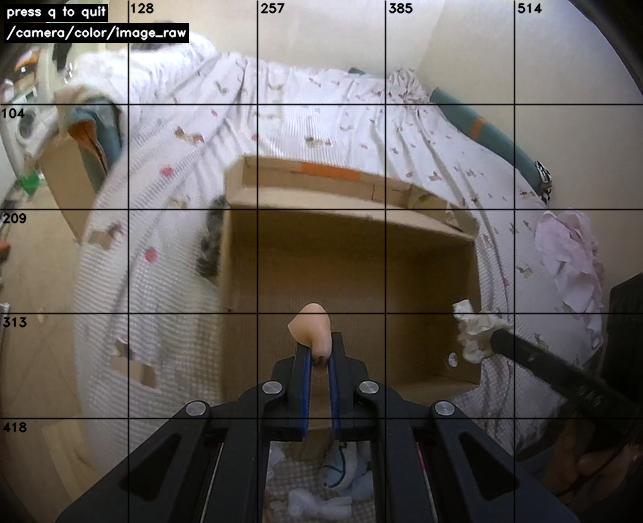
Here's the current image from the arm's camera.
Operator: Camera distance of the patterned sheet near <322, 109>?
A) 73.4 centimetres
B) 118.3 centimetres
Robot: A
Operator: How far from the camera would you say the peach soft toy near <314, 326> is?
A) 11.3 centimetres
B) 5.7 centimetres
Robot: A
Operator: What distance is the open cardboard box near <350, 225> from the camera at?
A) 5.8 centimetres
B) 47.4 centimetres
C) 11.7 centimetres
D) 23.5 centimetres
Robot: D
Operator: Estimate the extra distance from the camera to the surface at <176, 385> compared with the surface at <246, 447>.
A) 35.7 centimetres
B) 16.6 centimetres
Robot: B
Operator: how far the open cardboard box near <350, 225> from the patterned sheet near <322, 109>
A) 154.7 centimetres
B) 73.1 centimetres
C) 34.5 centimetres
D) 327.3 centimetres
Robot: B
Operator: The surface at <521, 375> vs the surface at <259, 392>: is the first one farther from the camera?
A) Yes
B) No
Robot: A
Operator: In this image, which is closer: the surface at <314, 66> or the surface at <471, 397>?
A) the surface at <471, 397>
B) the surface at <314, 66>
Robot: A
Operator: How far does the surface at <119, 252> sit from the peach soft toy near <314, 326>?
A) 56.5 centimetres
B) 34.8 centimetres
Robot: B
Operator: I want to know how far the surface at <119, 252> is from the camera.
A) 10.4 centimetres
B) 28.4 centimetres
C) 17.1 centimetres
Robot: B
